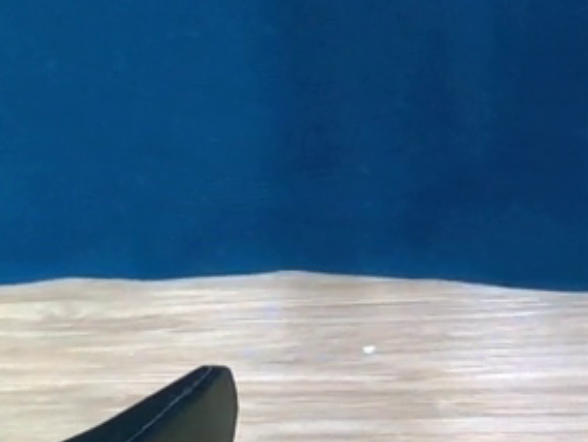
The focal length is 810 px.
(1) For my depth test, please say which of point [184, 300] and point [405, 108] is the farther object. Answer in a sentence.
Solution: Point [184, 300] is deeper.
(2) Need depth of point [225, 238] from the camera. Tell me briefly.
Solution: Somewhere near 21.5 cm.
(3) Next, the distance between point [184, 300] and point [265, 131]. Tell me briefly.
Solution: Straight line: 5.5 cm.
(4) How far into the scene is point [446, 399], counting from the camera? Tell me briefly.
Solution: 21.3 cm, roughly.
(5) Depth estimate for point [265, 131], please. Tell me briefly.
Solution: 20.2 cm or so.
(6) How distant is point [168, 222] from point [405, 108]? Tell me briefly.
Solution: ~7.0 cm
